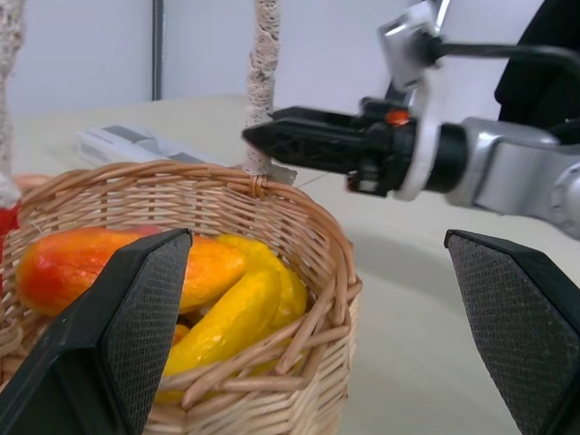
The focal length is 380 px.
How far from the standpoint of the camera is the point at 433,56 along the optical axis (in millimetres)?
207

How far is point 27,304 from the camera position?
0.201m

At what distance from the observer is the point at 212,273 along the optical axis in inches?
8.48

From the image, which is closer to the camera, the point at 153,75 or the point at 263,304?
the point at 263,304

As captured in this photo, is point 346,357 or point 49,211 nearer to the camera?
point 346,357

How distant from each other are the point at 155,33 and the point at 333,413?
98.6 centimetres

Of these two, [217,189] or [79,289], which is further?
[217,189]

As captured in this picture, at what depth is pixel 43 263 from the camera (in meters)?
0.193

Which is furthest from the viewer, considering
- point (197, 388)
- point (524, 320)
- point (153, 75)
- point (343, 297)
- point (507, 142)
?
point (153, 75)

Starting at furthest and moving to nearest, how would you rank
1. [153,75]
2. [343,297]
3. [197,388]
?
1. [153,75]
2. [343,297]
3. [197,388]

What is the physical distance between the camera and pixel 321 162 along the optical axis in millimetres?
243

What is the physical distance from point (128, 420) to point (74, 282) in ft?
0.489

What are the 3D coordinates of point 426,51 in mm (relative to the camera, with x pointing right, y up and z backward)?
(75, 91, -208)

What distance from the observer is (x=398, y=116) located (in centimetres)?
22.9

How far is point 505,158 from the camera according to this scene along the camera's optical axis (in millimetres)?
216

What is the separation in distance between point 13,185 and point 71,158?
43.9 centimetres

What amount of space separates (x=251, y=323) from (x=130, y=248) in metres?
0.126

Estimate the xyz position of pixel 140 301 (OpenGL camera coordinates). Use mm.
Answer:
(-28, -16, -70)

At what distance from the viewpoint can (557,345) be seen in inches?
2.46

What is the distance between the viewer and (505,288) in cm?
7.8

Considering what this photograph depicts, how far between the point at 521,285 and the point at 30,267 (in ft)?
0.712

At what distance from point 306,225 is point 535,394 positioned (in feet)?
0.581

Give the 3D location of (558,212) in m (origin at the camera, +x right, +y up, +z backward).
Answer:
(0.152, 0.003, -0.215)
